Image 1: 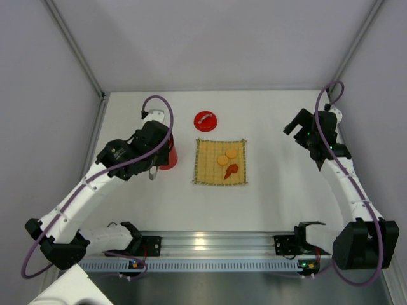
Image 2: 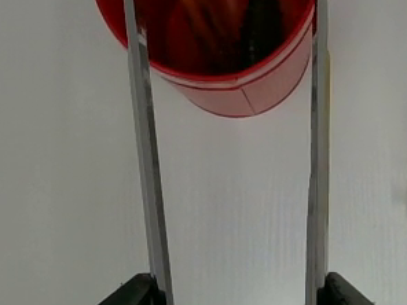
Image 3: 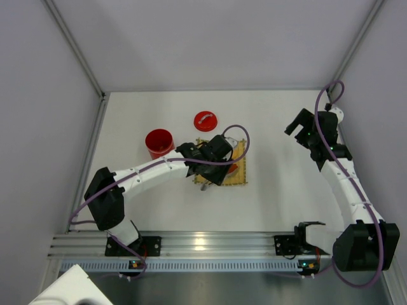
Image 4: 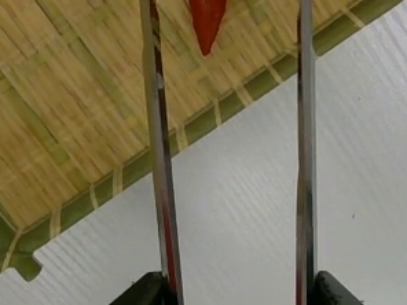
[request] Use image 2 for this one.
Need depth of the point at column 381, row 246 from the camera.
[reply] ~14.8 inches
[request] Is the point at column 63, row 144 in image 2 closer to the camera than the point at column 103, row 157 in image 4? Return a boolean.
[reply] False
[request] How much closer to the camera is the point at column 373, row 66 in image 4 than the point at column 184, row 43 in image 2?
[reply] 6.3 inches
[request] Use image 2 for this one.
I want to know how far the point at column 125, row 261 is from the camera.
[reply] ~16.0 inches
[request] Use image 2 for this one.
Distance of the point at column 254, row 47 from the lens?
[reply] ~14.1 inches
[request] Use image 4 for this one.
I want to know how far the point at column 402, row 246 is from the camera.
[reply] ~10.3 inches
